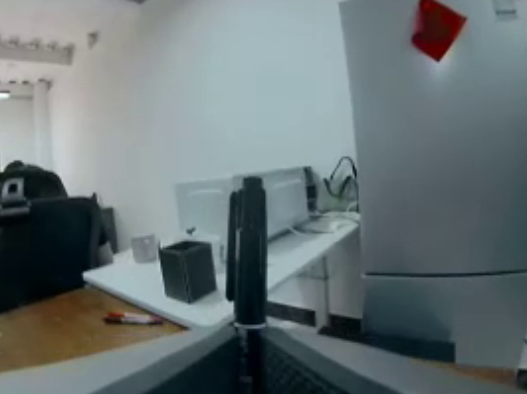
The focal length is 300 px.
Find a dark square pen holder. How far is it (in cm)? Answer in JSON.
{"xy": [187, 268], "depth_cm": 60.9}
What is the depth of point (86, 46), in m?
3.340
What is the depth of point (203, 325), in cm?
51.5
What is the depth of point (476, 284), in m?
0.716
